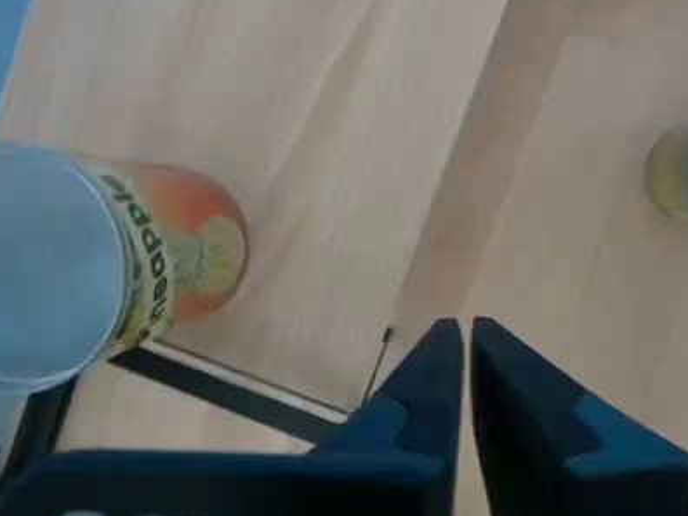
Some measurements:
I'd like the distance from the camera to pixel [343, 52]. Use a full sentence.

Pixel [343, 52] appears at a camera distance of 0.237 m.

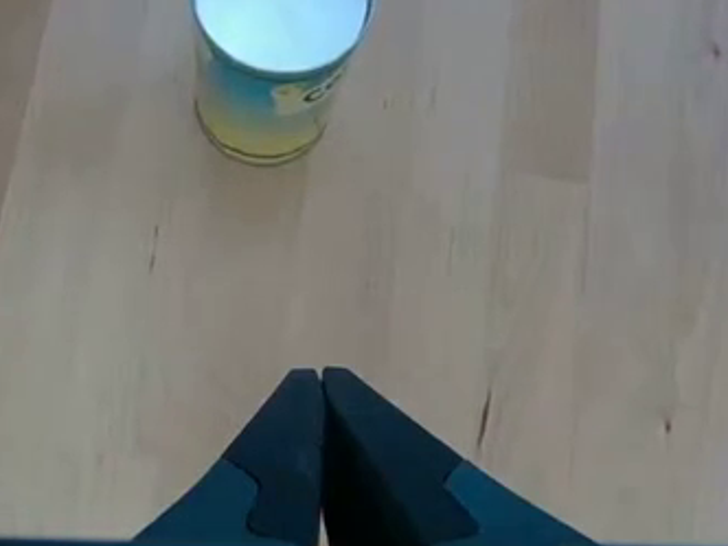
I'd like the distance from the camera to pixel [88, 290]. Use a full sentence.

Pixel [88, 290] appears at a camera distance of 0.316 m.

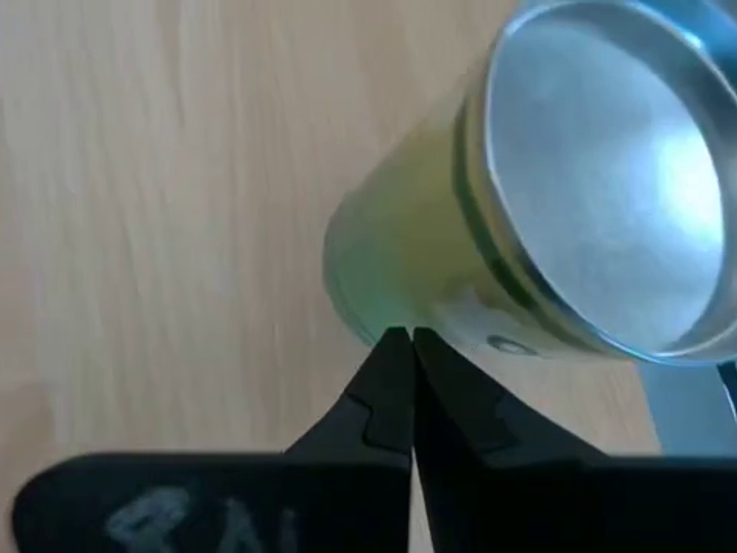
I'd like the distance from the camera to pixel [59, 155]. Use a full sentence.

Pixel [59, 155] appears at a camera distance of 0.277 m.

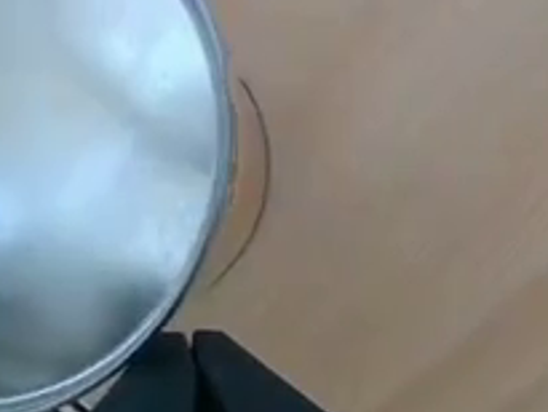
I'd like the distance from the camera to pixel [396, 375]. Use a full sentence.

Pixel [396, 375] appears at a camera distance of 0.188 m.

